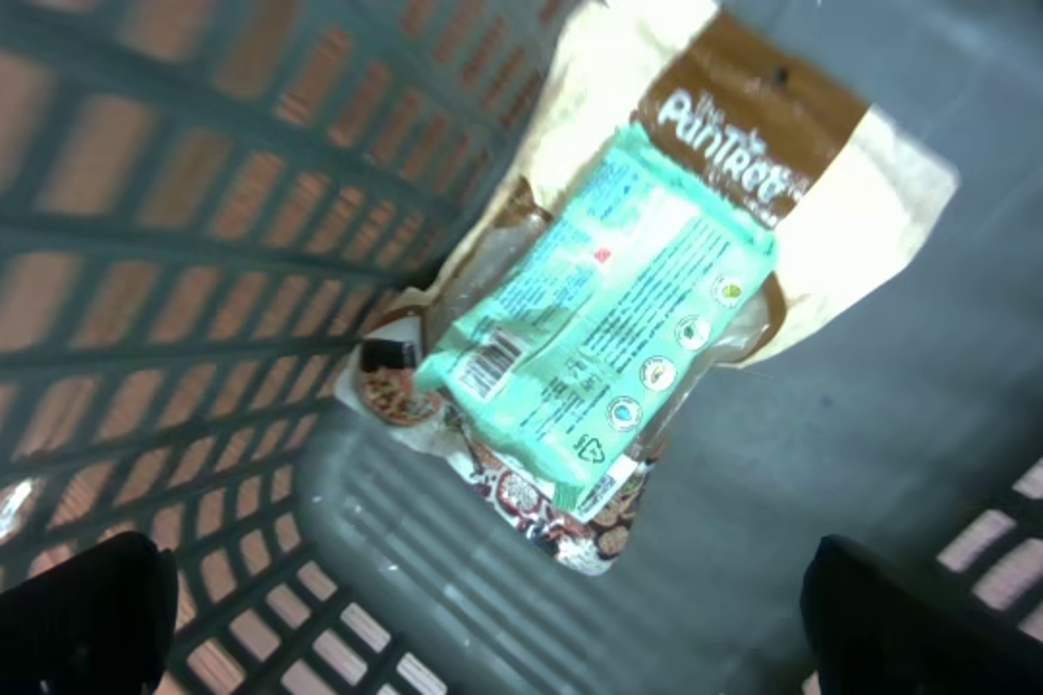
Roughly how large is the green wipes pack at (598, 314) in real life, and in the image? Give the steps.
True size ≈ 12.5 cm
Opposite edges: (490, 446), (705, 186)
Apparent size = √((705 − 490)² + (446 − 186)²) = 337 px
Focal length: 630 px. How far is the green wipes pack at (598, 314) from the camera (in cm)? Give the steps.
Distance from the camera = focal length × true size / apparent size = 630 × 12.5 / 337 = 23.4 cm
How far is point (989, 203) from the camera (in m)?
0.23
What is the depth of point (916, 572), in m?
0.23
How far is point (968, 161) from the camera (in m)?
0.23
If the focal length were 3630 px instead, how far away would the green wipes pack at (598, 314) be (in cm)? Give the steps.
Distance from the camera = focal length × true size / apparent size = 3630 × 12.5 / 337 = 134.6 cm
